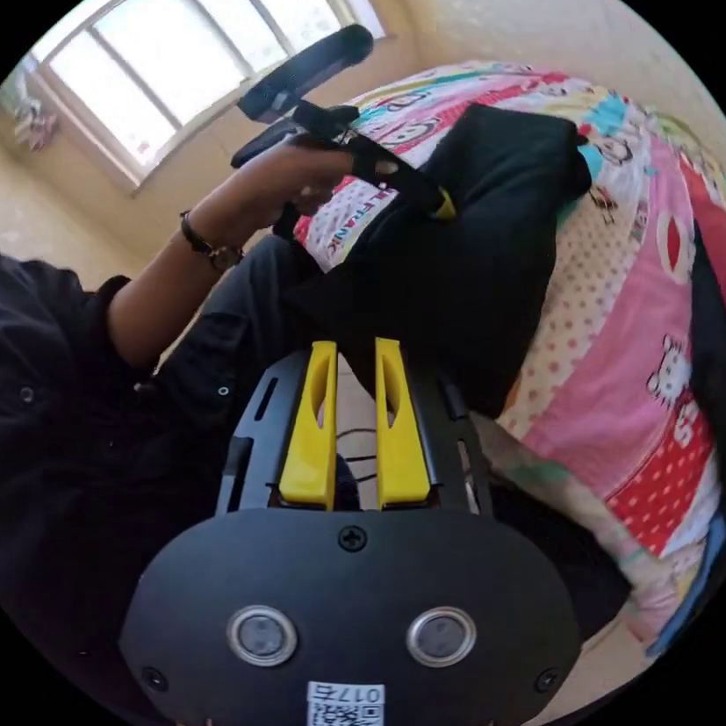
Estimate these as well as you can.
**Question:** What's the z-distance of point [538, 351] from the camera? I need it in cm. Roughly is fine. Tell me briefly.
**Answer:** From the lens, point [538, 351] is about 20 centimetres away.

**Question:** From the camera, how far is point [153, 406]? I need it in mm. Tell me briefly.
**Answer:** In camera coordinates, point [153, 406] has a depth of 244 millimetres.

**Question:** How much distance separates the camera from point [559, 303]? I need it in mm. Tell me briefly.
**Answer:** The distance between the lens and point [559, 303] is 203 millimetres.

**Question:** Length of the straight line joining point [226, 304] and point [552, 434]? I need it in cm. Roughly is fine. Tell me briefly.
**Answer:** The distance of point [226, 304] from point [552, 434] is about 47 centimetres.

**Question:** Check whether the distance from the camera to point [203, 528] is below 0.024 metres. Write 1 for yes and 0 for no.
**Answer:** 0

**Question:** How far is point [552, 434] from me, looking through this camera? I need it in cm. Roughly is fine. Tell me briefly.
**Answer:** From the lens, point [552, 434] is about 18 centimetres away.

